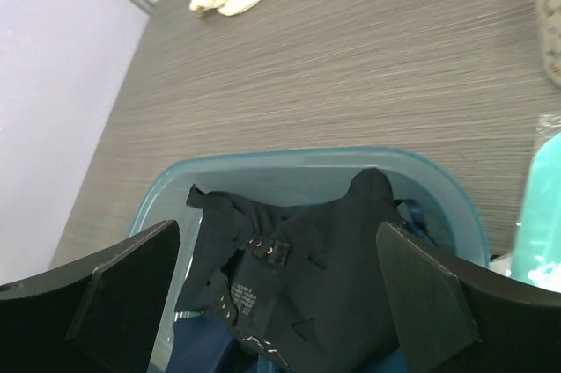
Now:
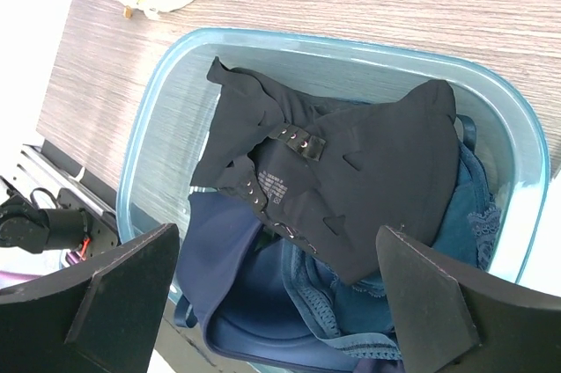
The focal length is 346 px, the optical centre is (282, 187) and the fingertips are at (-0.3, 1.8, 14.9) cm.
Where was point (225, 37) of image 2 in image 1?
[196, 166]
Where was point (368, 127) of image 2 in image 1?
[326, 225]
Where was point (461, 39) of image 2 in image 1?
[401, 138]
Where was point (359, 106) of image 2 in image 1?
[317, 206]
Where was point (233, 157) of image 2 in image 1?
[210, 275]
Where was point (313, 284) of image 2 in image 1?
out of view
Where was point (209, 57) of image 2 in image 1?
[188, 188]
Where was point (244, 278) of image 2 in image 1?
out of view
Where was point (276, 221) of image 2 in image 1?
[246, 334]
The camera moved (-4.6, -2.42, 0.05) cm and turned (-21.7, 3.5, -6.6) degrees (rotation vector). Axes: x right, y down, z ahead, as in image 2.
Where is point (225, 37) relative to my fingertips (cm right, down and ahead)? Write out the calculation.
Same point in image 1: (196, 166)
Lens distortion: small
With the camera's turn undone = (196, 166) rotated by (21.7, -3.5, 6.6) degrees = (174, 10)
Parallax in x = 174 - 225 = -51 px
Pixels from centre = 174 - 282 = -108 px
Depth = (focal length * move right - pixels from centre * move ahead) / parallax = (346 * (-4.6) - (-108) * 0.05) / (-51) = (-1591.6 - (-5.4)) / (-51) = -1586.2 / (-51) = 31.1 cm
Right of the camera ≈ -5.2 cm
Down from the camera ≈ -13.6 cm
From the fingertips = (right, down, depth) - fingertips = (-5.2, -13.6, 31.1) - (-0.3, 1.8, 14.9) = (-4.9, -15.4, 16.2) cm
Between the fingers? no
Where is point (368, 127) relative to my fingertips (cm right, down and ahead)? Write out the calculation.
Same point in image 1: (326, 225)
Lens distortion: small
With the camera's turn undone = (326, 225) rotated by (21.7, -3.5, 6.6) degrees = (308, 96)
Parallax in x = 308 - 368 = -60 px
Pixels from centre = 308 - 282 = 26 px
Depth = (focal length * move right - pixels from centre * move ahead) / parallax = (346 * (-4.6) - 26 * 0.05) / (-60) = (-1591.6 - 1.3) / (-60) = -1592.9 / (-60) = 26.5 cm
Right of the camera = (x - centre x) * depth / focal length = (368 - 282) * 26.5 / 346 = 6.6 cm
Down from the camera = (y - centre y) * depth / focal length = (127 - 187) * 26.5 / 346 = -4.6 cm
From the fingertips = (right, down, depth) - fingertips = (6.6, -4.6, 26.5) - (-0.3, 1.8, 14.9) = (6.9, -6.4, 11.6) cm
Between the fingers? no
